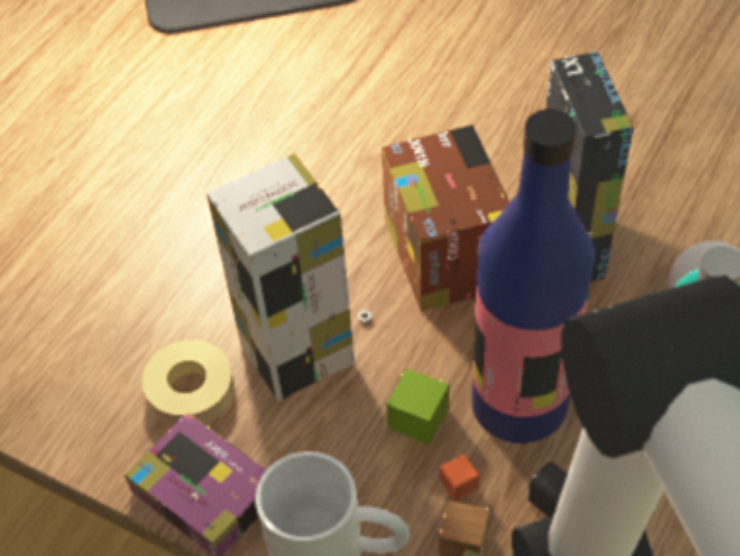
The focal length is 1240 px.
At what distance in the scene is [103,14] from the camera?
1.271 m

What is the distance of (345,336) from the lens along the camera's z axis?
3.163 ft

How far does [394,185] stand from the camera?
100.2 cm

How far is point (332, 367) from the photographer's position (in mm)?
985

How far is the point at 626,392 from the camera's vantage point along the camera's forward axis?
469mm

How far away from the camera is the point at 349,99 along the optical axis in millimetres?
1183

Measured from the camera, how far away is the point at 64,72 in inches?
48.12

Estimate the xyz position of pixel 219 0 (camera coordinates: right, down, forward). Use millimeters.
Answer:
(-150, -274, 1261)

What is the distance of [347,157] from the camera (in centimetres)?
113.7

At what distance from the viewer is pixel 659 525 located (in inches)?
35.41
